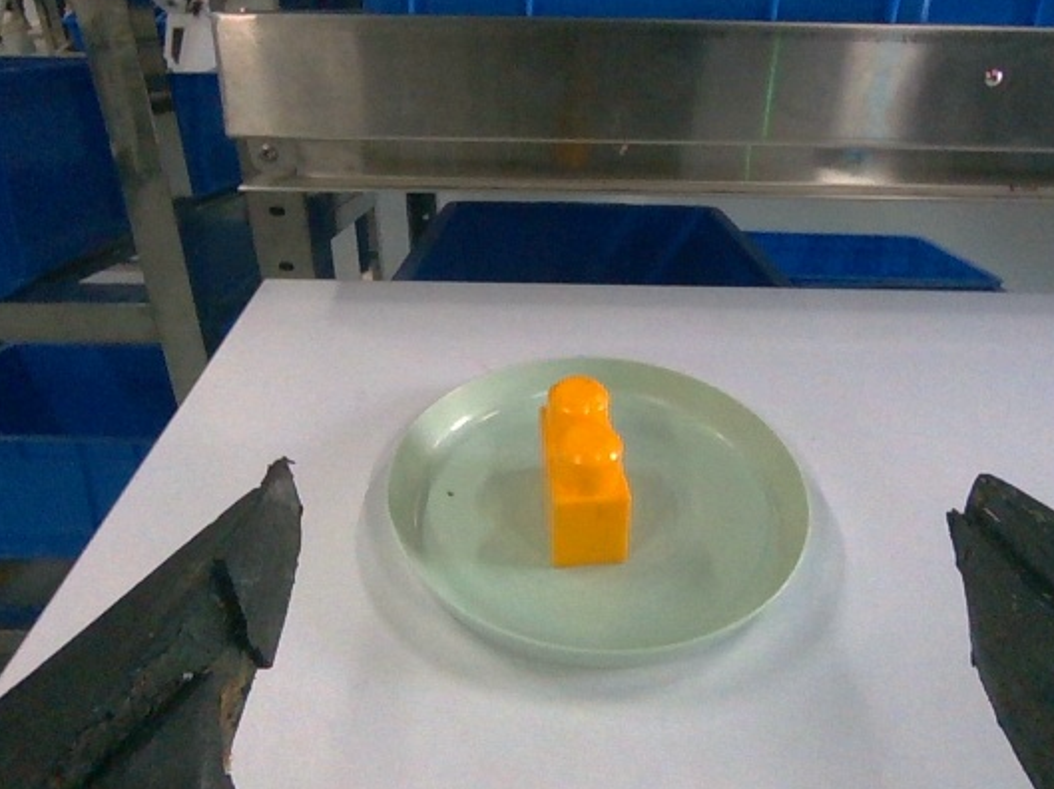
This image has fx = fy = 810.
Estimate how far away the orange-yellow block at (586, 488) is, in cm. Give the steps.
Physical size: about 7.5 cm
Edge pixels: (583, 377), (589, 562)
Size in pixels = sqrt((589 - 583)^2 + (562 - 377)^2) = 185 px
Depth = focal length * physical size / size in pixels = 810 * 7.5 / 185 = 32.8 cm
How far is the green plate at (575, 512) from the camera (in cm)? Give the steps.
Physical size: about 17.5 cm
Edge pixels: (391, 512), (809, 512)
Size in pixels = 809 - 391 = 418 px
Depth = focal length * physical size / size in pixels = 810 * 17.5 / 418 = 33.9 cm
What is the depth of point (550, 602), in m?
0.316
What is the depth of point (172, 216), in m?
0.616
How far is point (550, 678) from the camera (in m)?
0.290
